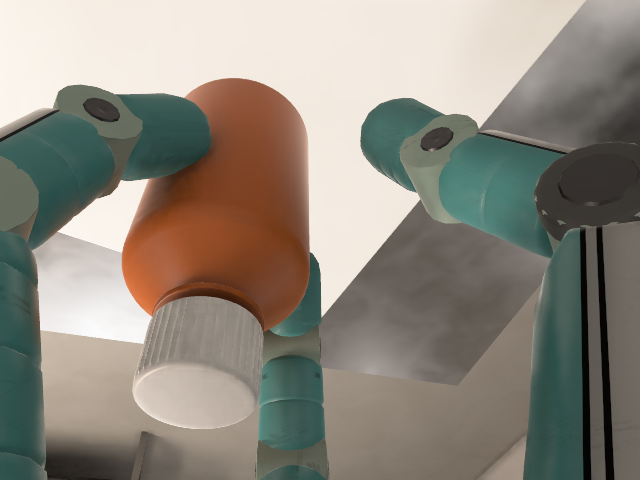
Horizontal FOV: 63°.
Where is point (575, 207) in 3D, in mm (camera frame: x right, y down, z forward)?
(36, -5, 74)

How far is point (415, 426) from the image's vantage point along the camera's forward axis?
8.615ft

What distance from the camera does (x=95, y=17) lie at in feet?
0.828

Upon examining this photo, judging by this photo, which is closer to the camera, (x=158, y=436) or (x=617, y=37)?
(x=617, y=37)

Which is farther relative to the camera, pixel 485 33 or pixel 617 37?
pixel 617 37

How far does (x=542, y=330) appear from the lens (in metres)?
0.067

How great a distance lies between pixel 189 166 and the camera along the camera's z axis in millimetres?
119

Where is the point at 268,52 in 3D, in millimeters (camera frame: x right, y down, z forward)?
(-27, -97, 268)

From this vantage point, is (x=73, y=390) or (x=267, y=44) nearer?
(x=267, y=44)

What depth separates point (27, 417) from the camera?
0.057 meters

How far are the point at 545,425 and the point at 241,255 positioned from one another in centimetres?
6.8

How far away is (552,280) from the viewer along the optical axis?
0.069 m

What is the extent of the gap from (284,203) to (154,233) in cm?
3.0

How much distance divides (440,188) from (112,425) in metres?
2.733

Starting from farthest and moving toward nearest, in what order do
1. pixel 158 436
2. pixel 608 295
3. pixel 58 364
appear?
pixel 158 436, pixel 58 364, pixel 608 295

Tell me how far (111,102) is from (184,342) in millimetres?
50

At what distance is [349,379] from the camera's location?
7.606 ft

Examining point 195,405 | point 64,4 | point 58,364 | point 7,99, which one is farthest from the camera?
point 58,364

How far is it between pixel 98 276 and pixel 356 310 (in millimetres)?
294

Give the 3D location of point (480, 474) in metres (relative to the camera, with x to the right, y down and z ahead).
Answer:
(0.942, 1.376, 3.036)

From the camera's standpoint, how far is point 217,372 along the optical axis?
9.2 centimetres

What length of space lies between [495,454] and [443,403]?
67.5cm

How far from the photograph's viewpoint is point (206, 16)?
10.03 inches
